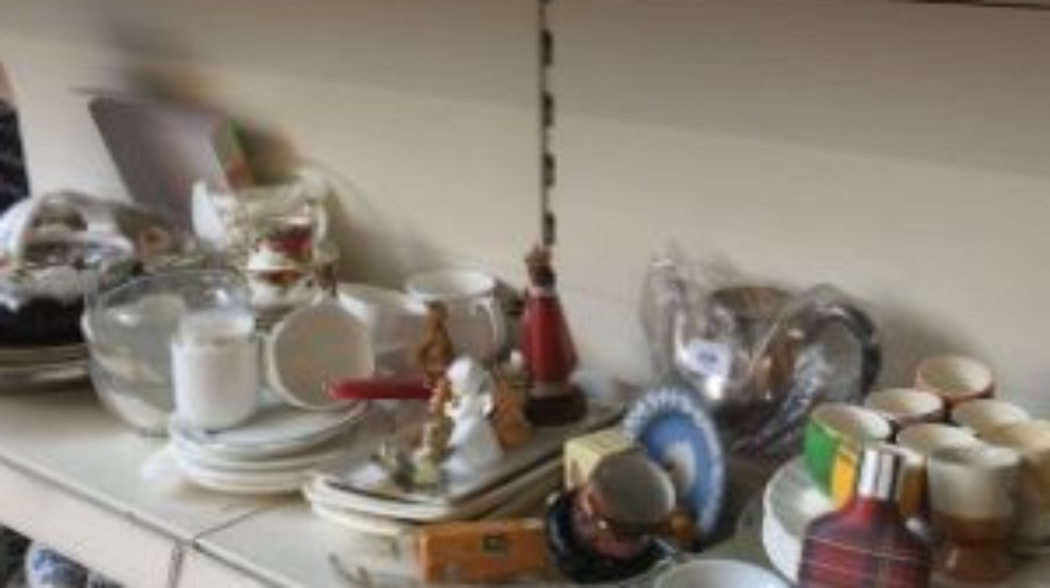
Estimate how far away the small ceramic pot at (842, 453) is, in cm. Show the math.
Opposite edges: (874, 409), (816, 486)
Actual size: about 5.4 cm
Apparent size = sqrt((874 - 816)^2 + (486 - 409)^2) = 96 px
Focal length: about 1340 px
Depth = focal length * actual size / apparent size = 1340 * 5.4 / 96 = 75.4 cm
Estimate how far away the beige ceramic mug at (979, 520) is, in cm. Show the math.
Opposite edges: (973, 438), (973, 583)
Actual size: about 7.4 cm
Apparent size = 583 - 438 = 145 px
Depth = focal length * actual size / apparent size = 1340 * 7.4 / 145 = 68.4 cm
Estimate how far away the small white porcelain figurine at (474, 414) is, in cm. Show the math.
Opposite edges: (470, 356), (476, 470)
Actual size: about 7.6 cm
Apparent size = sqrt((476 - 470)^2 + (470 - 356)^2) = 114 px
Depth = focal length * actual size / apparent size = 1340 * 7.6 / 114 = 89.3 cm
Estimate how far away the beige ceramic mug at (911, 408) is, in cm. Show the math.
Opposite edges: (865, 404), (943, 402)
Actual size: about 4.7 cm
Apparent size = sqrt((943 - 865)^2 + (404 - 402)^2) = 78 px
Depth = focal length * actual size / apparent size = 1340 * 4.7 / 78 = 80.7 cm
